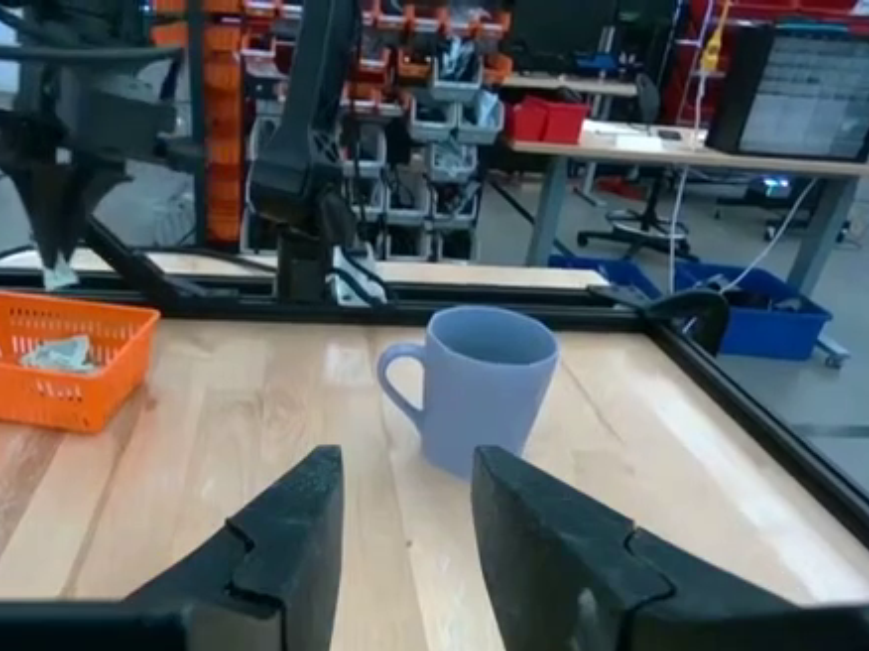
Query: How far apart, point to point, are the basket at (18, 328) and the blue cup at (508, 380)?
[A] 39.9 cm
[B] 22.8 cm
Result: [A]
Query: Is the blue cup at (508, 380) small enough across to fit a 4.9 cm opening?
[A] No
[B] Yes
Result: [A]
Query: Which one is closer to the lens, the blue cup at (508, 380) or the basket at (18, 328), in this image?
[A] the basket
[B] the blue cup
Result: [B]
